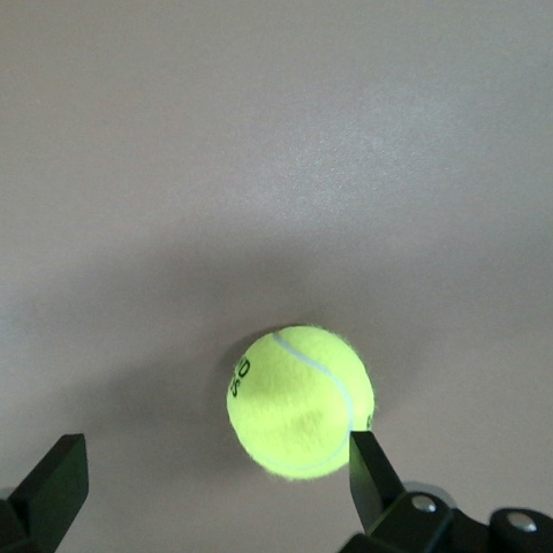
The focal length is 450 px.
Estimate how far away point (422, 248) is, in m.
0.230
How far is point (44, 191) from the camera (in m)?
0.239
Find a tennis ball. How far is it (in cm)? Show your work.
Location: (300, 392)
Endpoints: (258, 463), (341, 338)
Size in pixels = √((341 - 258)² + (463 - 338)²) = 150 px
True size ≈ 6.7 cm
Depth = focal length × true size / size in pixels = 450 × 6.7 / 150 = 20.1 cm
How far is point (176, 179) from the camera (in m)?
0.234
